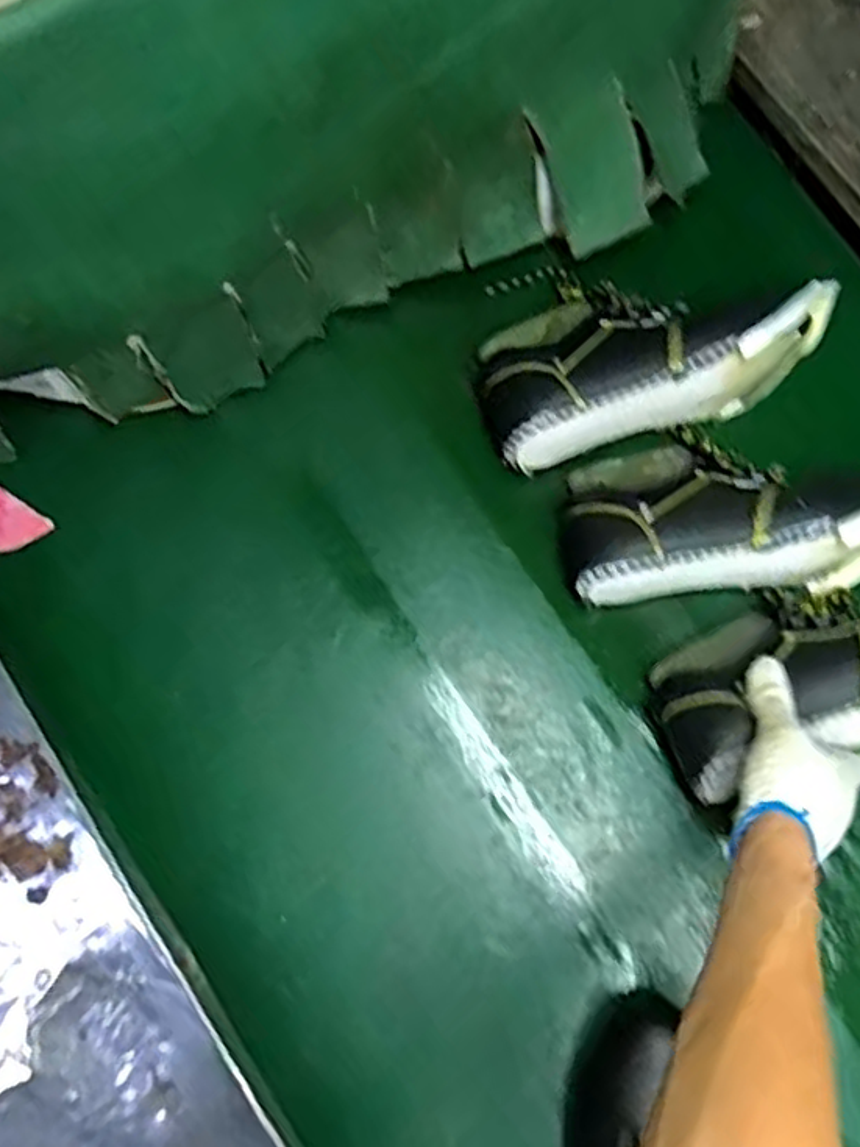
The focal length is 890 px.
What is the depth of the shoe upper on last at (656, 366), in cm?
72.1
